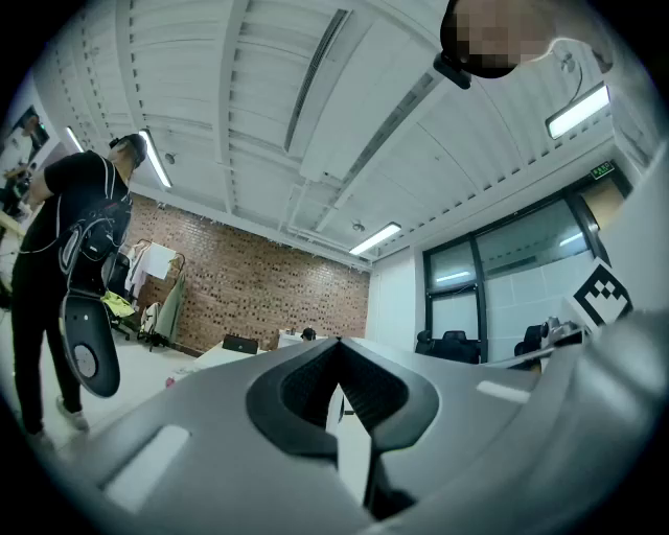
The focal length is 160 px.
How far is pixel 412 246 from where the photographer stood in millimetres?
2726

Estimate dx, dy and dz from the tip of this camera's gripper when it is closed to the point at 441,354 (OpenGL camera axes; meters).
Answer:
(1.088, -0.880, -1.227)

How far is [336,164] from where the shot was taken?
4.733 feet

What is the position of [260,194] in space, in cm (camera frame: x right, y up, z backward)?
(-128.1, 120.0, -240.1)

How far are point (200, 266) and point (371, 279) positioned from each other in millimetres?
3469

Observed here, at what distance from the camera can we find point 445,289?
222.2cm

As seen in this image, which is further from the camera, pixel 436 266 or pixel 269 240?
pixel 269 240

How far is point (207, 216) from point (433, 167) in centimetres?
369.9

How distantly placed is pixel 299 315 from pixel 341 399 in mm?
2177

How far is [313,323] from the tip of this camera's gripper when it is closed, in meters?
2.957

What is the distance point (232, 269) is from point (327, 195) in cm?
202.4

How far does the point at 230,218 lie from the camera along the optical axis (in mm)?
2632

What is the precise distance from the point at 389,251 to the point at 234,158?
3145 millimetres

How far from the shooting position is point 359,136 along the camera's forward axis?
1156mm

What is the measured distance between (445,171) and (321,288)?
9.118ft

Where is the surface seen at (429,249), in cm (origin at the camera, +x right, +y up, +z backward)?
(174.9, 30.6, -272.3)

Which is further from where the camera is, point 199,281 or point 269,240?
point 269,240

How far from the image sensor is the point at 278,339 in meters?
2.498

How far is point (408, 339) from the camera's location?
87.84 inches

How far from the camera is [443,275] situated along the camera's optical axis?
2394mm

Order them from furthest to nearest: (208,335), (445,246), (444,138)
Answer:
(445,246), (208,335), (444,138)

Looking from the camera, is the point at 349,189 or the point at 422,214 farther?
the point at 422,214

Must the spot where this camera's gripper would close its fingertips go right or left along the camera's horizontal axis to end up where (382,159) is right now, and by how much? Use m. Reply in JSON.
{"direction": "right", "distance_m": 0.520}

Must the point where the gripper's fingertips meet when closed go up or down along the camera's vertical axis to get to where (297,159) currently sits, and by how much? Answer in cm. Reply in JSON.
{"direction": "up", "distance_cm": 137.6}

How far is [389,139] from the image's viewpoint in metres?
1.236

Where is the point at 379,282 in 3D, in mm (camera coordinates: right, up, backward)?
(939, -372, -3317)

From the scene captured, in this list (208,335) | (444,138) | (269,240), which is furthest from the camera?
(269,240)
